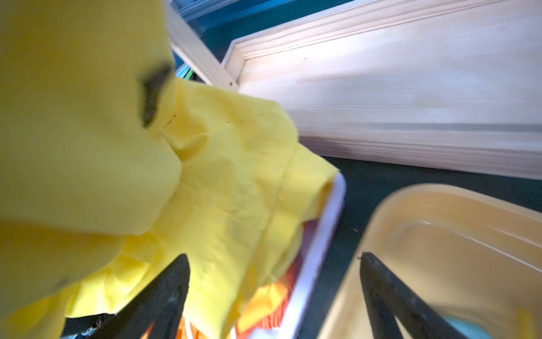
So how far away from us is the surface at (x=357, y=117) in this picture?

Approximately 27.6 cm.

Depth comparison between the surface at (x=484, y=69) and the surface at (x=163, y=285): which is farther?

The surface at (x=484, y=69).

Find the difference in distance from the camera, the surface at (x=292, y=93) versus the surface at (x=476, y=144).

Approximately 18.7 cm.

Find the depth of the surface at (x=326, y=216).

Approximately 16.9 cm.

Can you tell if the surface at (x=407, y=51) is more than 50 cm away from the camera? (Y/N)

N.

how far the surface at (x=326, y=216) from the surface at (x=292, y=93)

Approximately 24.8 cm.

